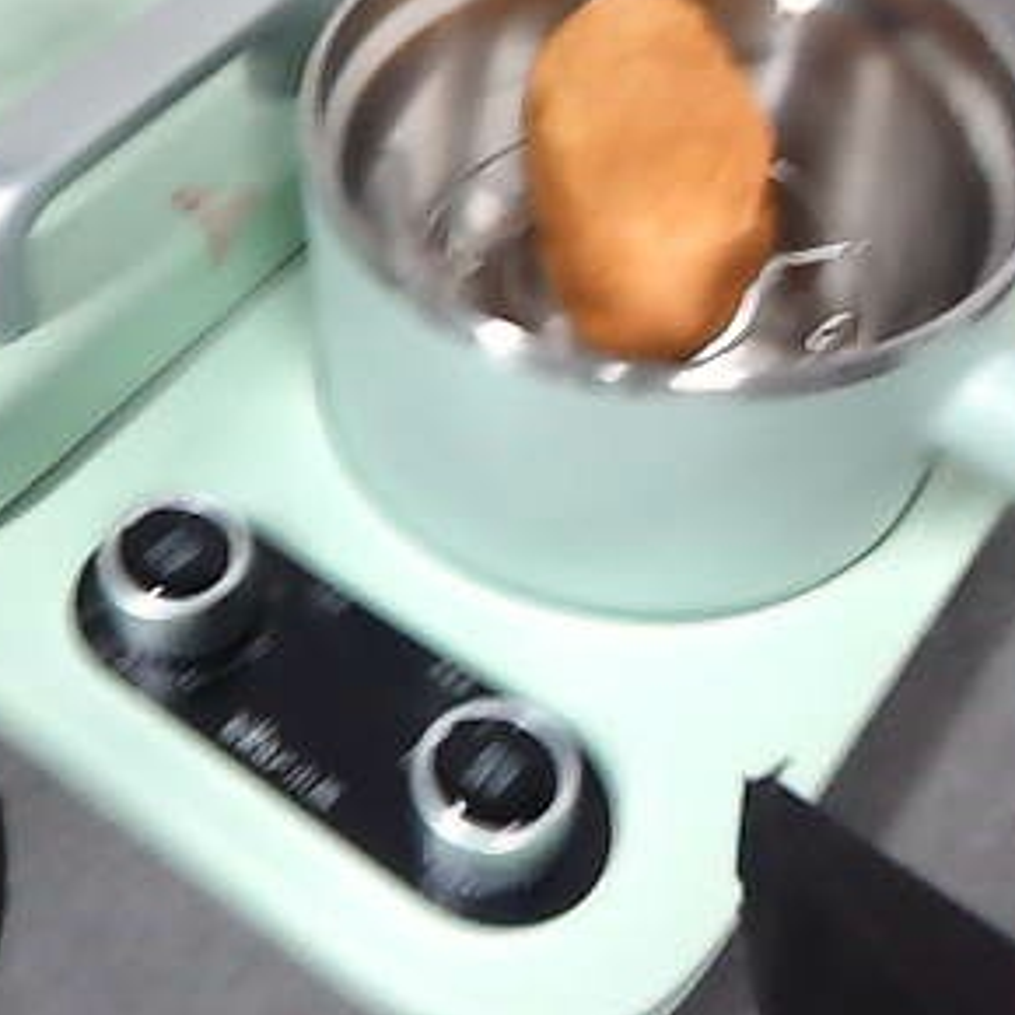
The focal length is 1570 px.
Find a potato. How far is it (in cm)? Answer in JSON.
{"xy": [652, 162], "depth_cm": 33.4}
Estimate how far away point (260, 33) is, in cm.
38.4
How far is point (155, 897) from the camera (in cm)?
37.6
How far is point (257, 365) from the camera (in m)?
0.405
